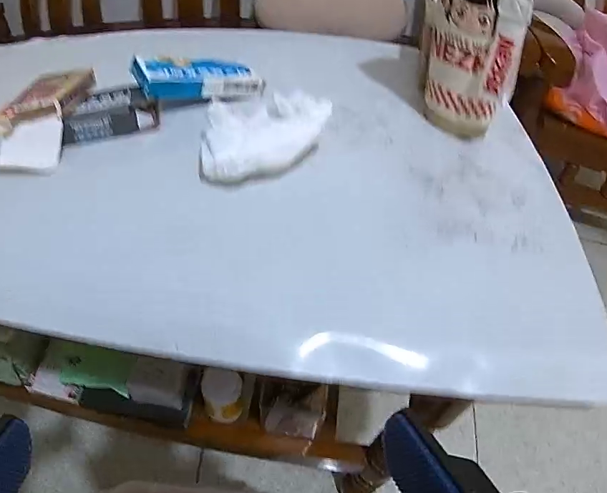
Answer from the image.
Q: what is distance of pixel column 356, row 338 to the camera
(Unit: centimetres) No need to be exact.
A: It's 23 centimetres away.
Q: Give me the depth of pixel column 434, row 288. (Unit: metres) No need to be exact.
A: 0.26 metres or so.
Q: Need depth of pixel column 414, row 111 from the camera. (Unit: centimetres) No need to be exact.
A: Its depth is about 41 centimetres.
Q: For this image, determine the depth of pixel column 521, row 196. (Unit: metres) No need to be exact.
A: About 0.34 metres from the camera.
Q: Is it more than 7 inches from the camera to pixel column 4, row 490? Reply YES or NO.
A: NO
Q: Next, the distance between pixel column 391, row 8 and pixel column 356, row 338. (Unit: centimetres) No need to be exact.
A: It's about 112 centimetres.
